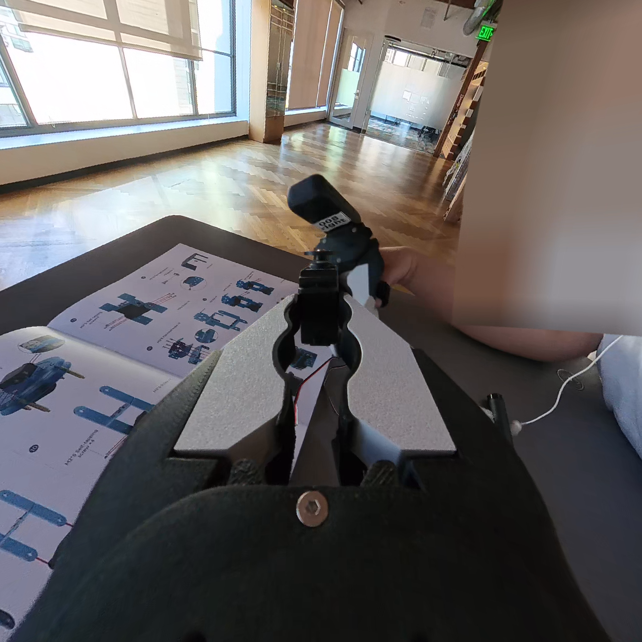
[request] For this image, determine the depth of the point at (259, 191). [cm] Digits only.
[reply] 354.5
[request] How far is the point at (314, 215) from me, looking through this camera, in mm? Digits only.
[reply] 296
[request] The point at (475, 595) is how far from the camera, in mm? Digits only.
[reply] 40
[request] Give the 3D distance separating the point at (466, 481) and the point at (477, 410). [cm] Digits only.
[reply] 2.1
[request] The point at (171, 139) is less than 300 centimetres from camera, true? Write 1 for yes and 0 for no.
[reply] 0
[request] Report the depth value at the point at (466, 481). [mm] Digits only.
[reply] 58
